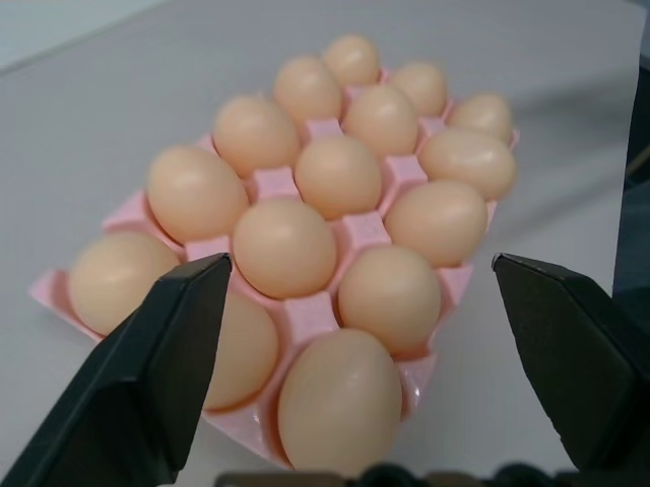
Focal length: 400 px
Prompt: In this image, which is closer: pixel (251, 159) or pixel (259, 303)?
Response: pixel (259, 303)

Prompt: What depth would a depth sensor at the camera report for pixel (533, 228)? I need it in mm.
Response: 238 mm

Prompt: How big is the depth gap between pixel (146, 20) and pixel (476, 230)? I need it in mm.
Response: 137 mm

Prompt: Which of pixel (622, 143) and the egg carton at (310, 312) is at the greater distance from the camera?
Response: pixel (622, 143)

Prompt: Please report the distance between the lens and pixel (614, 391). I need it in mm.
Response: 61 mm

